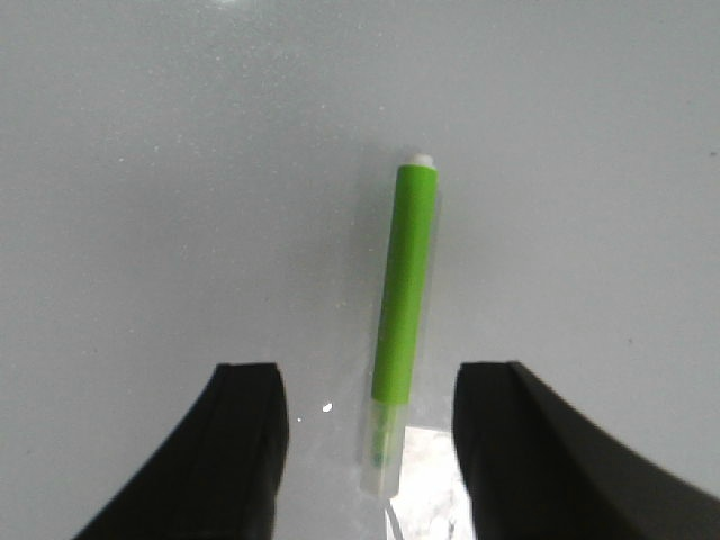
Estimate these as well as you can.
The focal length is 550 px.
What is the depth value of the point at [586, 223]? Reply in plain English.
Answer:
In this image, the depth of the point at [586, 223] is roughly 0.225 m.
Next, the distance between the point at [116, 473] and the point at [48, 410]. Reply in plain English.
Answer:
Measured point to point, the point at [116, 473] and the point at [48, 410] are 0.037 m apart.
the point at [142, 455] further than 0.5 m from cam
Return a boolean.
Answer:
false
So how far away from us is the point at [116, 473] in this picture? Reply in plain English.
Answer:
The camera sees the point at [116, 473] at a depth of 0.223 m.
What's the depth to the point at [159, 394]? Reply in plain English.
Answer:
From where the picture was taken, the point at [159, 394] is about 0.224 m away.
